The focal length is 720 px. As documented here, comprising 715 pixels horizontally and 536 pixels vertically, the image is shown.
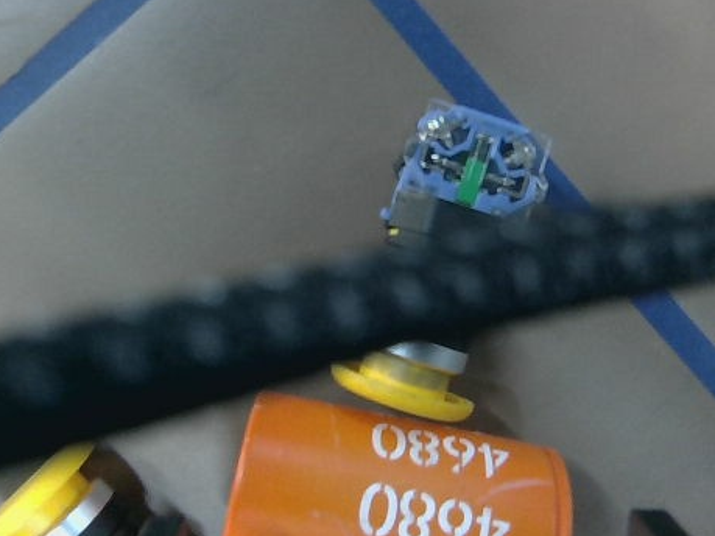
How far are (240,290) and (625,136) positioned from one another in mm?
120

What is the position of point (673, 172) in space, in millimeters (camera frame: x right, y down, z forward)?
(92, -28, 212)

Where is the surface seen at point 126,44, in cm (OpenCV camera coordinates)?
(-6.6, -6.4, 20.5)

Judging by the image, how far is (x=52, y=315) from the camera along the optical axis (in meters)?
0.208

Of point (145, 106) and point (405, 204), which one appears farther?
point (145, 106)

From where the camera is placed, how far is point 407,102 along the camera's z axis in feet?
0.686

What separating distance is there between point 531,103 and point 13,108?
0.149m

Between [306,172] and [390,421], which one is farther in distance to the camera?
[306,172]

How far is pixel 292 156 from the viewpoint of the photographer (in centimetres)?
20.8

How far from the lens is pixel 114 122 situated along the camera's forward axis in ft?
0.676

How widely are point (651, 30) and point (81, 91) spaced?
0.165 m

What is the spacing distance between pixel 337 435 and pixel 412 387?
0.023 metres

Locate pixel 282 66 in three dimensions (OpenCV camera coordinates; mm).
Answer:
(-21, -58, 207)

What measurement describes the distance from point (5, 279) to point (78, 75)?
6.2cm

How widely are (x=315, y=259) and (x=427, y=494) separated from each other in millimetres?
74

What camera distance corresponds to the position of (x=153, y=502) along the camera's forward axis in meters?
0.211

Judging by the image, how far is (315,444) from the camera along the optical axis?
0.174 m

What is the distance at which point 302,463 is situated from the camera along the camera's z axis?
0.171 metres

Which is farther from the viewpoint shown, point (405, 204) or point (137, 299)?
point (137, 299)

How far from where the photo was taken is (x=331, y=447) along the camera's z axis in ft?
0.569

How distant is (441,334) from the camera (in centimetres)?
18.5
